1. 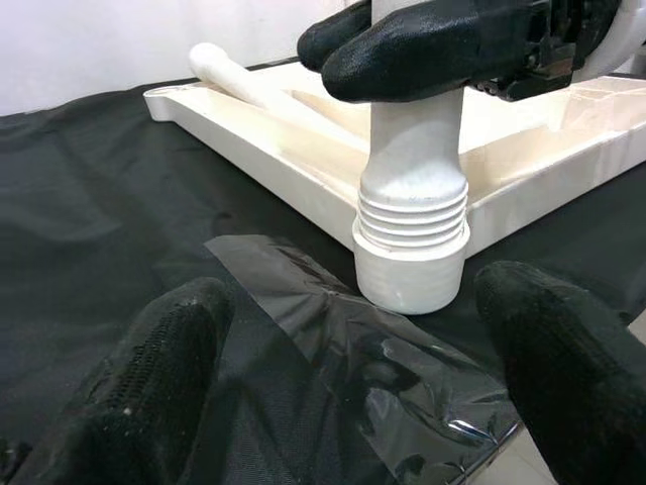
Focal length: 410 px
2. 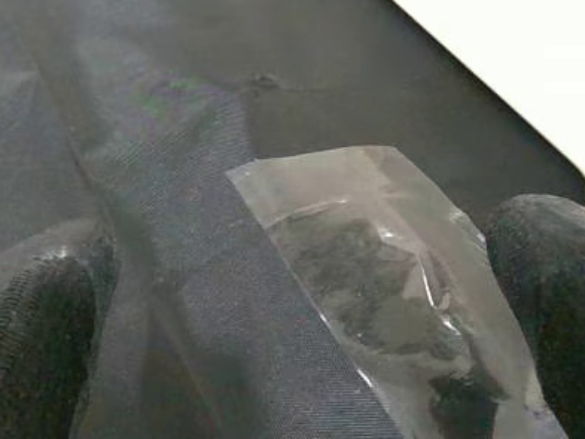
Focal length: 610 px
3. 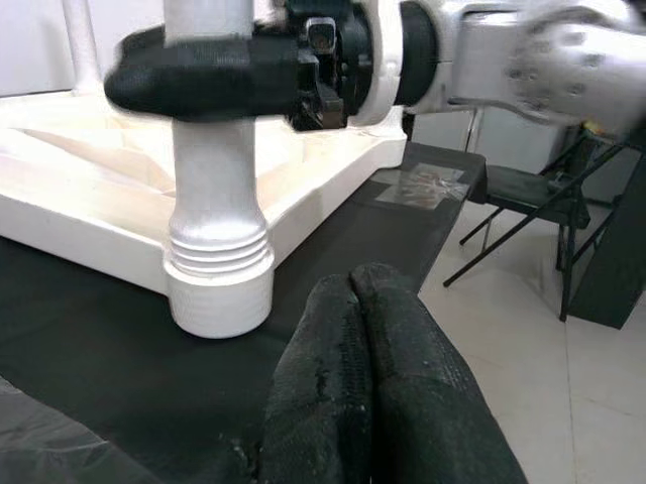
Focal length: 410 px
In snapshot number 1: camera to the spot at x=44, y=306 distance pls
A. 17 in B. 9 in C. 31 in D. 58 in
B
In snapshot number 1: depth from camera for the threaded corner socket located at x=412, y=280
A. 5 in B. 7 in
B
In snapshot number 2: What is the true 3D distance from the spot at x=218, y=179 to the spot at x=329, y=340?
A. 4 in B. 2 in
B
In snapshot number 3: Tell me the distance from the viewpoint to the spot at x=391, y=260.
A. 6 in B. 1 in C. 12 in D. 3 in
C
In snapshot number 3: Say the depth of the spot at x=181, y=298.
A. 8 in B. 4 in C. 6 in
A
